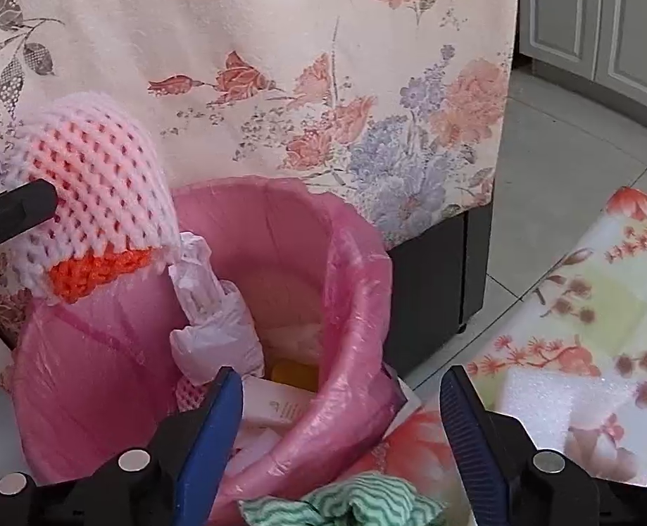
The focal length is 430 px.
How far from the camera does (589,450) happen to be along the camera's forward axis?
0.197 meters

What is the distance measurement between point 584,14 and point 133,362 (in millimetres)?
1766

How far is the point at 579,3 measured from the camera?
3.952 ft

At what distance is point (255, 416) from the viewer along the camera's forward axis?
325 millimetres

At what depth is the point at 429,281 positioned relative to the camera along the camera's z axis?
68.6 cm

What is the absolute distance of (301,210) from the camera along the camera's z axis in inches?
10.97

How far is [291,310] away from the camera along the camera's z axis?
383 mm

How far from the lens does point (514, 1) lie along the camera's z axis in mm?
415

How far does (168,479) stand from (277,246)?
26.8 centimetres

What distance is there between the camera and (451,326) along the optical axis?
864 mm

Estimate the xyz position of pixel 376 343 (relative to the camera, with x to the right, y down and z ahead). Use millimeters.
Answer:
(25, 39, 207)

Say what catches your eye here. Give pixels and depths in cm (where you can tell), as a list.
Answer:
- green-and-white cloth (344, 517): 16.0 cm
- net (91, 186)
- pink-lined bin (344, 291): 22.2 cm
- white paper wrapper (277, 404): 33.3 cm

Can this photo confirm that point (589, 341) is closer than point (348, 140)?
Yes

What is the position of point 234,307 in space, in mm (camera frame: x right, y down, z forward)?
(-73, 36, 353)

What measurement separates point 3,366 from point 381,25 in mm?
447

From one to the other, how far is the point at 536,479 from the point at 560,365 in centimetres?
20.2

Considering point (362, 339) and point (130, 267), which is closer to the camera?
point (130, 267)

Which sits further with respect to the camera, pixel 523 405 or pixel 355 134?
pixel 355 134
